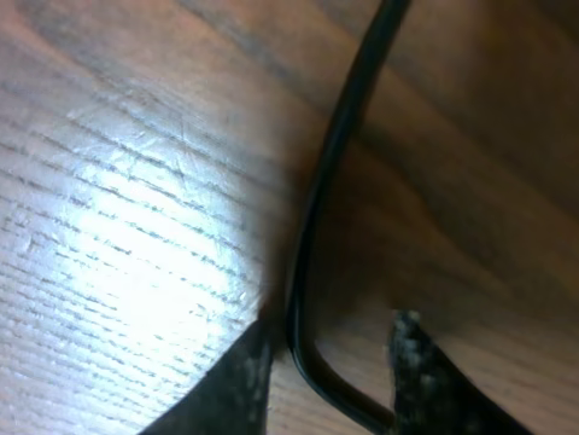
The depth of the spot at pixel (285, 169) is 8.2cm.
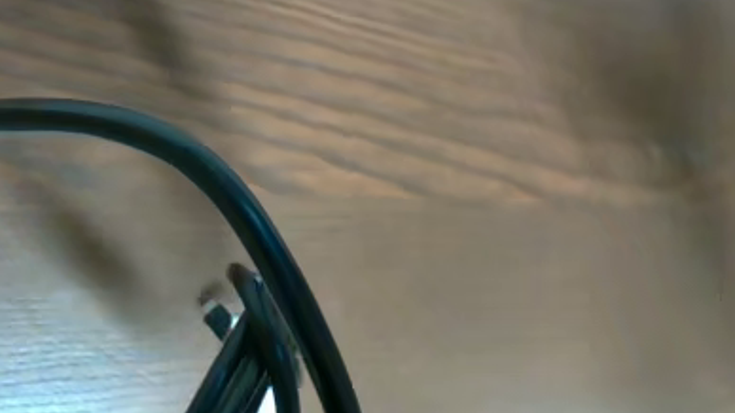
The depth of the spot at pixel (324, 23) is 31.2cm.
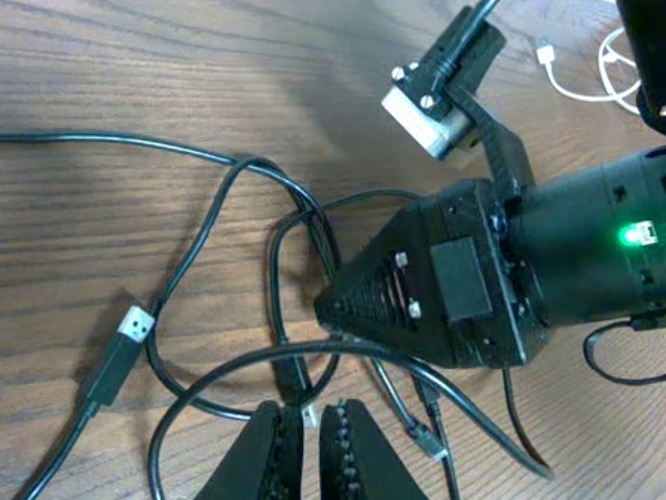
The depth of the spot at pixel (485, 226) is 16.3cm.
